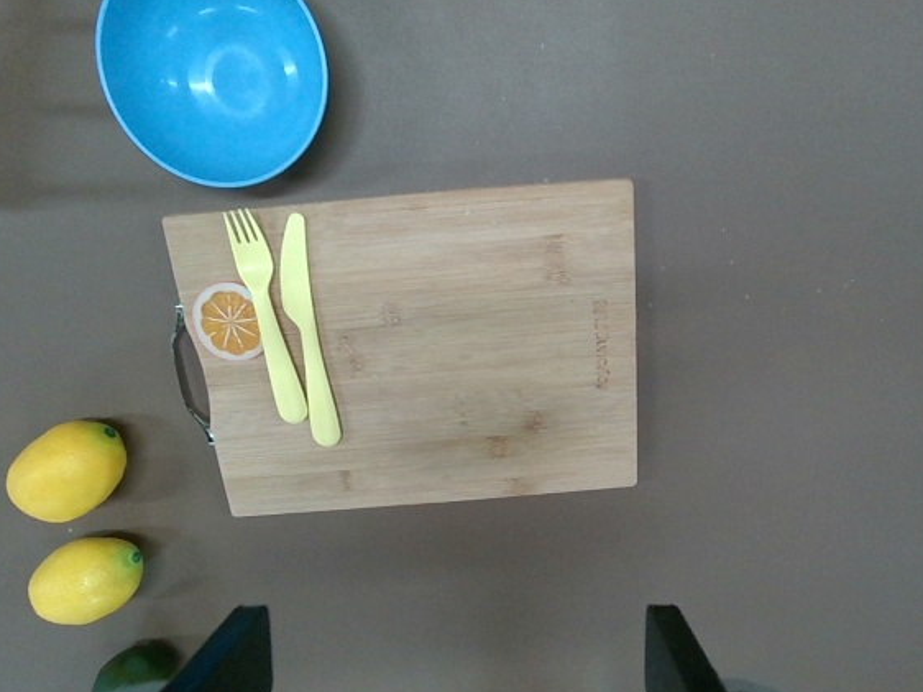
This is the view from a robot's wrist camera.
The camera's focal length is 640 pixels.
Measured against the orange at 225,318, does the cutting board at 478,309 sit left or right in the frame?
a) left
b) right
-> b) right
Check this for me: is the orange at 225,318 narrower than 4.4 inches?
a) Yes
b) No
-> a) Yes
